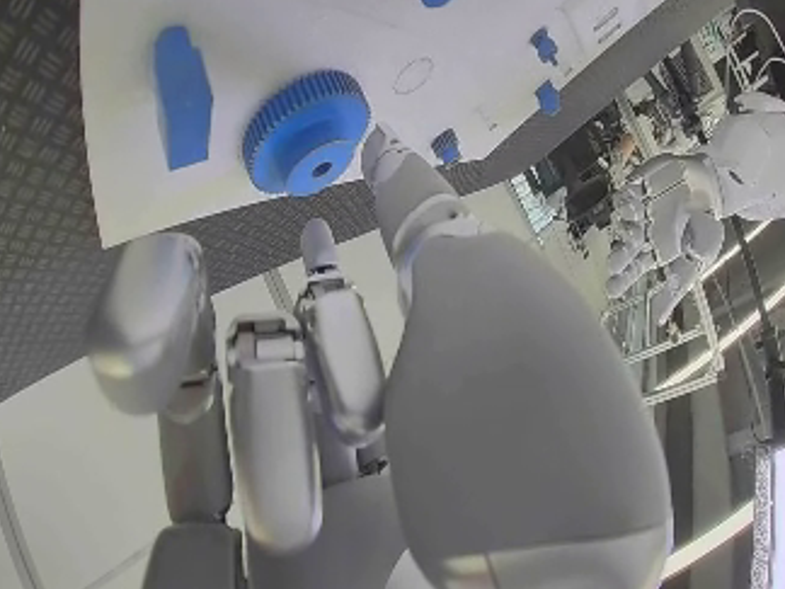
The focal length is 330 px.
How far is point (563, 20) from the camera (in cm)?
18.9
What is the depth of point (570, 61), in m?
0.267
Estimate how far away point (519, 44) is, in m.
0.195
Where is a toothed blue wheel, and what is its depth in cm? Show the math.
Location: (313, 127)
Edges: (253, 175), (362, 94)
Size in the image = sqrt((362 - 253)**2 + (175 - 94)**2) = 136 px
Real size ~ 5.4 cm
Distance from the camera = focal length * real size / size in the image = 330 * 5.4 / 136 = 13.1 cm
